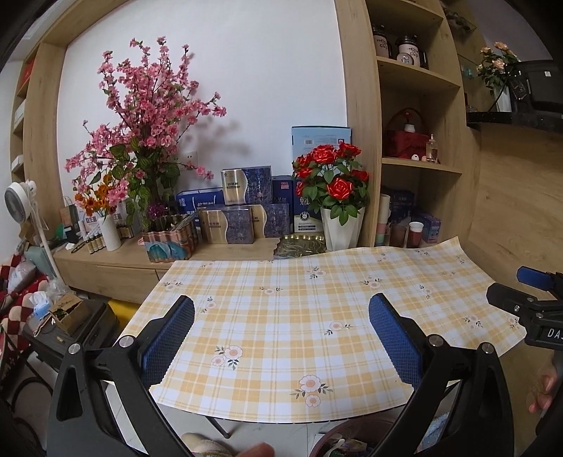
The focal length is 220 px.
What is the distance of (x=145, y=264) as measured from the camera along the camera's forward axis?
0.835 metres

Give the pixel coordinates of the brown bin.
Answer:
(338, 441)

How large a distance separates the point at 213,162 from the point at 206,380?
0.985m

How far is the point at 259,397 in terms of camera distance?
0.307 meters

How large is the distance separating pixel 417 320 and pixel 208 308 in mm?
551

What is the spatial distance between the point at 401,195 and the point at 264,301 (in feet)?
2.826

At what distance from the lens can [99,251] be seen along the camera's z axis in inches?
37.45

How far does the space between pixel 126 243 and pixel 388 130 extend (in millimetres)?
1526

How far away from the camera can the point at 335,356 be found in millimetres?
385

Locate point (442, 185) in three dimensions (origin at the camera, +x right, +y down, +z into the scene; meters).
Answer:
(0.760, -0.229, 0.789)

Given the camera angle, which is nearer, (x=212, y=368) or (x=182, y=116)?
(x=212, y=368)

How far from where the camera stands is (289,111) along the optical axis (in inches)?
36.69

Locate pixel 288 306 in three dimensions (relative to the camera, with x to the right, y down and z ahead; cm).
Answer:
(2.1, 18.8, 54.4)

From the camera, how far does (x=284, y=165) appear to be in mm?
1038

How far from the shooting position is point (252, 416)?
268mm

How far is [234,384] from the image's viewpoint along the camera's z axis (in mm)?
331

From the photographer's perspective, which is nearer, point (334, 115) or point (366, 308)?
point (366, 308)

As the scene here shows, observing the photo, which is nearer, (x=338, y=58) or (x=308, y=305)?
(x=308, y=305)

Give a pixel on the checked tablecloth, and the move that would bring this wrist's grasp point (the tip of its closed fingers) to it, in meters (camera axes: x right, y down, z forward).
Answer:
(282, 316), offset (0.005, 0.171, 0.379)
